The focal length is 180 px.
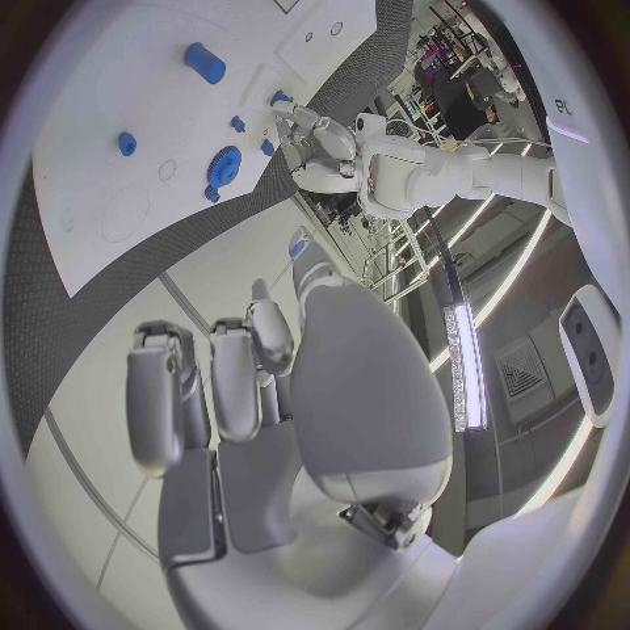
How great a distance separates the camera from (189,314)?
88.0 centimetres

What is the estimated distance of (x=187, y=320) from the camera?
865 millimetres

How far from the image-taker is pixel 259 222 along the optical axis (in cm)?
122.1

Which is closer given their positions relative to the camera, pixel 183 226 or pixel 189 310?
pixel 183 226

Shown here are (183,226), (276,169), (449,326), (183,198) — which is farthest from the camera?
(449,326)

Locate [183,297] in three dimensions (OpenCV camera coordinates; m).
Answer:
(-0.709, -0.079, 0.858)

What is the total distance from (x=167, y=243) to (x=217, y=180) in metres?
0.131

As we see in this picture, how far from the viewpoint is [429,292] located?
111.95 inches

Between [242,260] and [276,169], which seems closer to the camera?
[276,169]

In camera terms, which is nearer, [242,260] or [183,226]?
[183,226]

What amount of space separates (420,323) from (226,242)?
3.078 m

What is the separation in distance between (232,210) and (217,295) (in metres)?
0.726

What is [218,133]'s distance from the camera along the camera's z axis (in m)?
0.169

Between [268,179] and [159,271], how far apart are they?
0.330 m

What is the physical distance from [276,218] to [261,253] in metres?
0.283

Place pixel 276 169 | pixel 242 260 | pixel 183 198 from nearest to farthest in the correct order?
pixel 183 198 < pixel 276 169 < pixel 242 260

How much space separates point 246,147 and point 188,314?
88.4 cm

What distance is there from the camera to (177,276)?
2.757 ft

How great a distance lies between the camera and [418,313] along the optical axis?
9.445 feet

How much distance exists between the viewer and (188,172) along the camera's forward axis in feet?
0.584

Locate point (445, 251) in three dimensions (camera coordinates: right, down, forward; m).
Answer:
(0.577, -0.214, 0.602)

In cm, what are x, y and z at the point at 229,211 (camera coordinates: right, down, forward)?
(-19.9, -20.5, 39.0)

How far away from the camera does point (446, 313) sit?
551 millimetres
